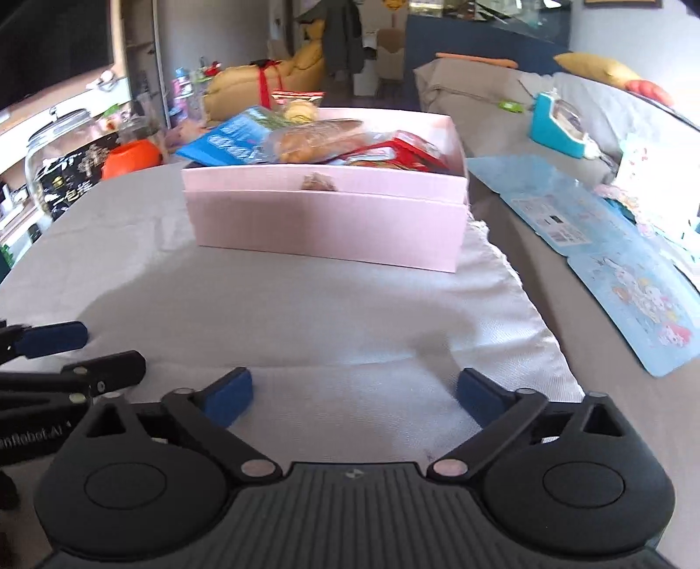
Please tell me the depth of the point at x=591, y=164 as seen from the camera. -> approximately 26.8 inches
Of the two, the point at x=231, y=176 and the point at x=147, y=368, which is closest to the camera? -> the point at x=147, y=368
hey which is further back, the point at x=497, y=137 or the point at x=523, y=339 -> the point at x=497, y=137
how far is it the point at x=231, y=176 to the point at x=255, y=301 -> approximately 3.4 inches
From the camera, how far is the point at x=338, y=327? -> approximately 7.1 inches
